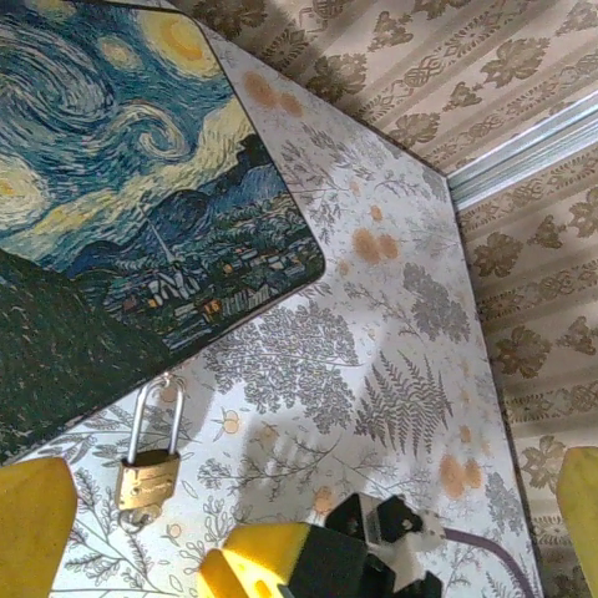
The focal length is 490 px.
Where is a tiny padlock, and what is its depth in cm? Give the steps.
Location: (147, 474)
Edges: (128, 445), (178, 455)
Size in the image = √((178 − 128)² + (455 − 445)²) = 51 px
Real size ≈ 2.6 cm
Distance = focal length × real size / size in the image = 490 × 2.6 / 51 = 25.0 cm
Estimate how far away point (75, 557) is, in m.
0.230
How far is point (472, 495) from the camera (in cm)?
47.9
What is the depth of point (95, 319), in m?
0.187
